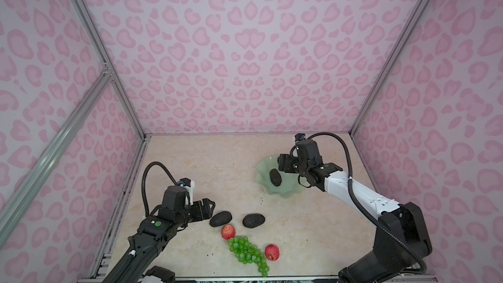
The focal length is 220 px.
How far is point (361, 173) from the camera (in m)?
1.062
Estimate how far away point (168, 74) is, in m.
0.996
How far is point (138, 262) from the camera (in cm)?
49.4
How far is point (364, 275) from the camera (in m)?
0.587
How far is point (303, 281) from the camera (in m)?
0.781
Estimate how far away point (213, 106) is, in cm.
113.5
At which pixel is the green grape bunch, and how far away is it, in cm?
(246, 253), 79.4 cm
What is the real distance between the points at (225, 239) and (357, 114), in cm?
93.1
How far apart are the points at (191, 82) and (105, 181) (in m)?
0.580
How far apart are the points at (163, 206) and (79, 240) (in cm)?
44.3
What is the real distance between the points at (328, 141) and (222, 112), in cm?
60.1
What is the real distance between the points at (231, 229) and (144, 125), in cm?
75.6
